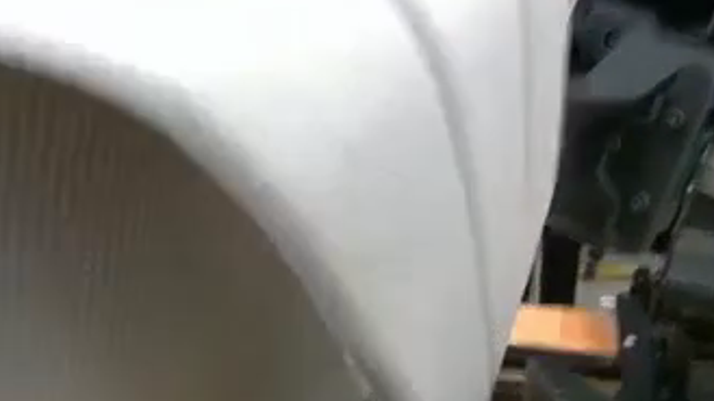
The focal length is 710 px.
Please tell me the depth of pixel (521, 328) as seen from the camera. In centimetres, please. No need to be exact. 69 centimetres
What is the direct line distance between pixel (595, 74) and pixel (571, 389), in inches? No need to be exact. 6 inches
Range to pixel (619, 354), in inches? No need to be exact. 24 inches
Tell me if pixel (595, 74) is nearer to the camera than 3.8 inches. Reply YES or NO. NO
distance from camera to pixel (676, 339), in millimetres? 551 millimetres
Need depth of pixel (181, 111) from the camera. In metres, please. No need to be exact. 0.06 metres
